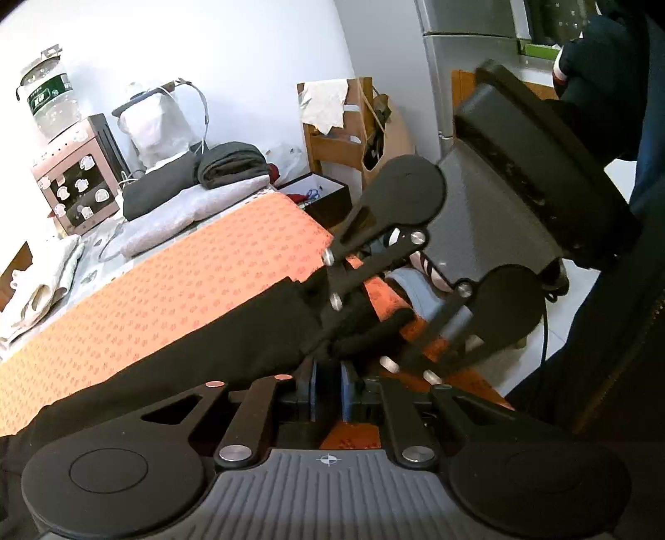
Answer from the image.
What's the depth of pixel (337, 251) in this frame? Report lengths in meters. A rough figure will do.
0.19 meters
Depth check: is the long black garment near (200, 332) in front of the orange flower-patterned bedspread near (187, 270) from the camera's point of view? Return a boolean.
True
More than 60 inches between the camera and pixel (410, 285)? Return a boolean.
False
